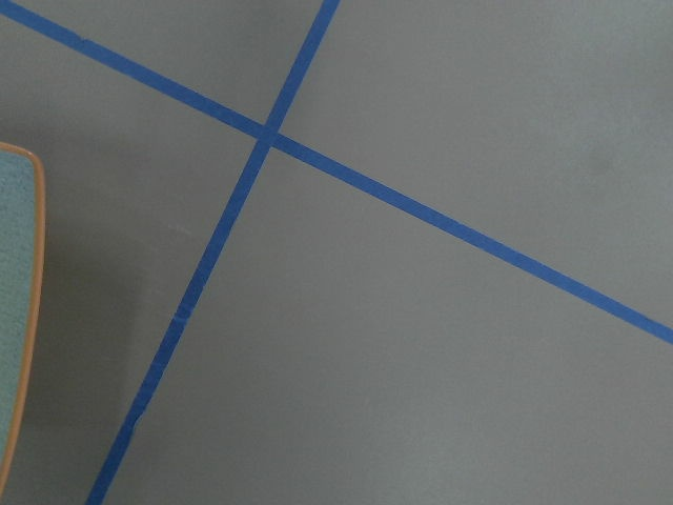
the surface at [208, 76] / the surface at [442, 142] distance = 16 cm
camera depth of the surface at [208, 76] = 32 cm
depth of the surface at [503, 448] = 35 cm
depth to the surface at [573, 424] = 36 cm
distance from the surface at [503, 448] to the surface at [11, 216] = 35 cm
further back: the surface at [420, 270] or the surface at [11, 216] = the surface at [420, 270]
